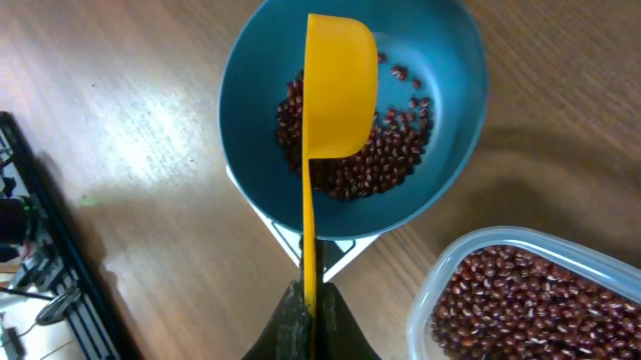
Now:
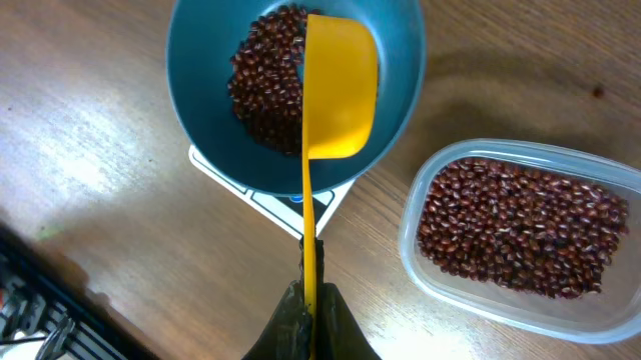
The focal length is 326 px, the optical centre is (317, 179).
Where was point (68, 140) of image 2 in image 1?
[130, 124]
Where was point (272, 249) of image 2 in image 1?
[279, 281]
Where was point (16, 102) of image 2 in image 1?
[100, 81]
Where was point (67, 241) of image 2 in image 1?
[100, 215]
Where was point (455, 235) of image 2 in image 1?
[476, 328]
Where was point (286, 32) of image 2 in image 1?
hidden
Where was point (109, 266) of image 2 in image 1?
[127, 249]
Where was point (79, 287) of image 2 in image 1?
[96, 261]
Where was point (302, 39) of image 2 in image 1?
hidden
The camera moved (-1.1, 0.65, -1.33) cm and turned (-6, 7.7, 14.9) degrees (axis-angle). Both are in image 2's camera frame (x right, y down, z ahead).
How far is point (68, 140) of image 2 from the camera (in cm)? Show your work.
Match in image 1: (130, 124)
Lens distortion: small
Without the rotation = (130, 124) rotated by (6, -7.7, -14.9) degrees = (49, 144)
Parallax in x = 49 − 68 = -19 px
Pixels from centre = 49 − 317 = -268 px
Depth = (focal length × move right − pixels from centre × move ahead) / parallax = (326 × (-1.1) − (-268) × (-1.33)) / (-19) = (-358.6 − 356.44) / (-19) = -715.04 / (-19) = 37.6 cm
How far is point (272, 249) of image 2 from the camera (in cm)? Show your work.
Match in image 1: (279, 281)
Lens distortion: small
Without the rotation = (279, 281) rotated by (6, -7.7, -14.9) degrees = (259, 258)
Parallax in x = 259 − 272 = -13 px
Pixels from centre = 259 − 317 = -58 px
Depth = (focal length × move right − pixels from centre × move ahead) / parallax = (326 × (-1.1) − (-58) × (-1.33)) / (-13) = (-358.6 − 77.14) / (-13) = -435.74 / (-13) = 33.5 cm
